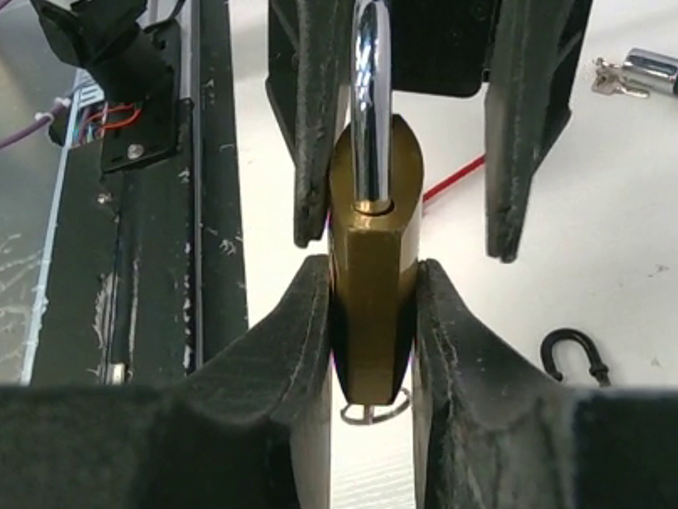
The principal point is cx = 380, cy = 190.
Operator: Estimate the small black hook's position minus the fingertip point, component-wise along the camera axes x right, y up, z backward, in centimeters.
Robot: (10.1, -7.0, -23.3)
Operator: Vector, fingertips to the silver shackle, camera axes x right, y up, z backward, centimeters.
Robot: (-0.1, 3.4, 4.7)
